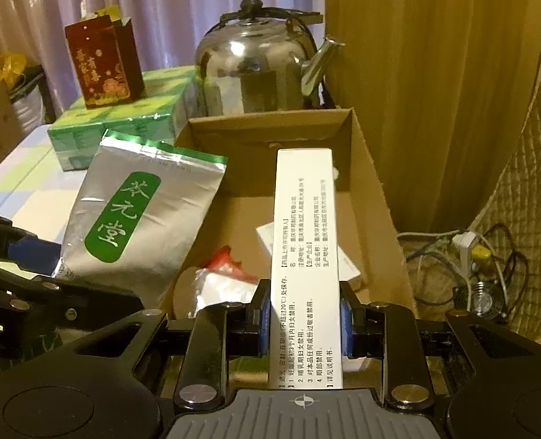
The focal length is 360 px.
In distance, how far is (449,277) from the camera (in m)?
0.74

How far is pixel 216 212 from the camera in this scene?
19.85 inches

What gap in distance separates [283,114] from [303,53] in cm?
18.5

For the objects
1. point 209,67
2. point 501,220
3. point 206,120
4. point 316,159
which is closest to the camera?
point 316,159

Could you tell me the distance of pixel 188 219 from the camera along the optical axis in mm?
182

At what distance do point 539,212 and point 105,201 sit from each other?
736 mm

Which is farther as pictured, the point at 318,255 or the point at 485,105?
the point at 485,105

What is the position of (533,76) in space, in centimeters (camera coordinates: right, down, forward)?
(60.1, -32.9, 62.7)

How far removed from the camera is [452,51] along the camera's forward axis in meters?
0.63

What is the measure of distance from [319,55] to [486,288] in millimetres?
578

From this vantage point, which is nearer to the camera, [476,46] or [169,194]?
[169,194]

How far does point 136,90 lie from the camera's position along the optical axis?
24.02 inches

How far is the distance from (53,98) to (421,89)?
174.7 cm

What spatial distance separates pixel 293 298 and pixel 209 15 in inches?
62.13

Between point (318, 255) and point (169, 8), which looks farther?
point (169, 8)

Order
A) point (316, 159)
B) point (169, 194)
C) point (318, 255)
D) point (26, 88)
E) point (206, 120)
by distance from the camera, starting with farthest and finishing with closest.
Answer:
point (26, 88) > point (206, 120) > point (169, 194) > point (316, 159) > point (318, 255)

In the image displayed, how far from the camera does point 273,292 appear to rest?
0.13 metres

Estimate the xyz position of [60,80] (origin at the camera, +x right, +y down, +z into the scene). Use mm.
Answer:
(-1089, -683, 1528)

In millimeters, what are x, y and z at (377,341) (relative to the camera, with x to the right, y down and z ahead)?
(31, 36, 99)

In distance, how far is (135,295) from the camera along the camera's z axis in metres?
0.15

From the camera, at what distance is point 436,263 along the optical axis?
77.9 centimetres

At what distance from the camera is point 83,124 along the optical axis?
569 mm

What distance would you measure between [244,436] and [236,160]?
17.66 inches
